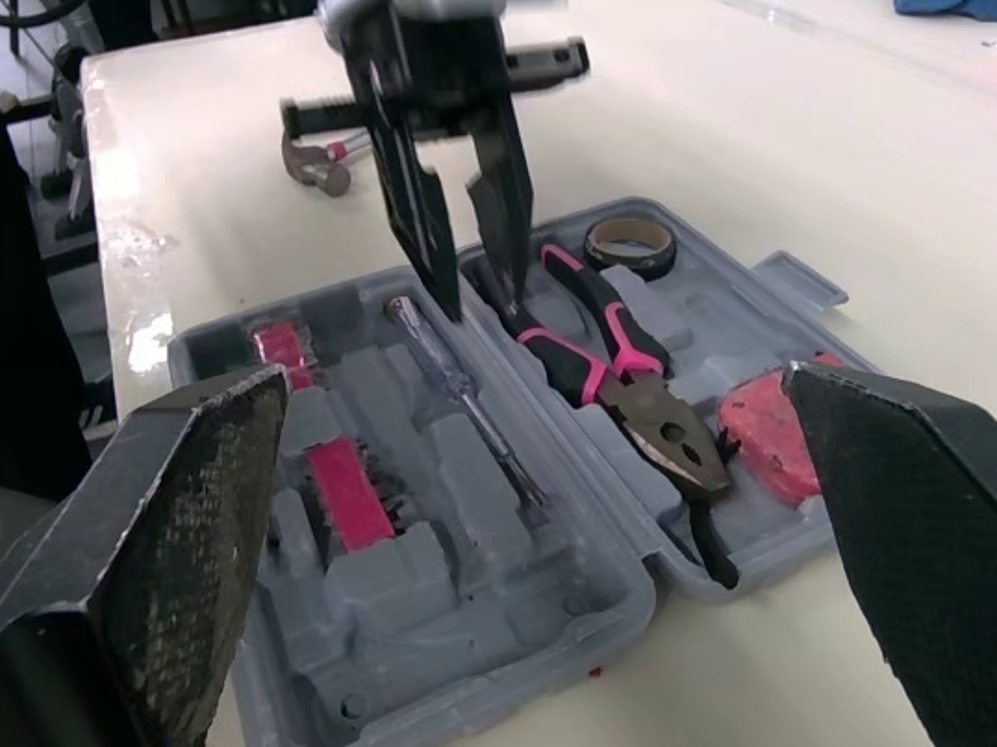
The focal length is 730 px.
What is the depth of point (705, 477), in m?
0.242
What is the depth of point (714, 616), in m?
0.219
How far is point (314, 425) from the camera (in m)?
0.268
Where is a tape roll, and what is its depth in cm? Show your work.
Location: (623, 240)
Edge pixels: (587, 231), (673, 254)
Apparent span = √((673 − 587)² + (254 − 231)²) = 89 px
Physical span ≈ 4.2 cm
Depth = focal length × physical span / apparent span = 730 × 4.2 / 89 = 34.4 cm
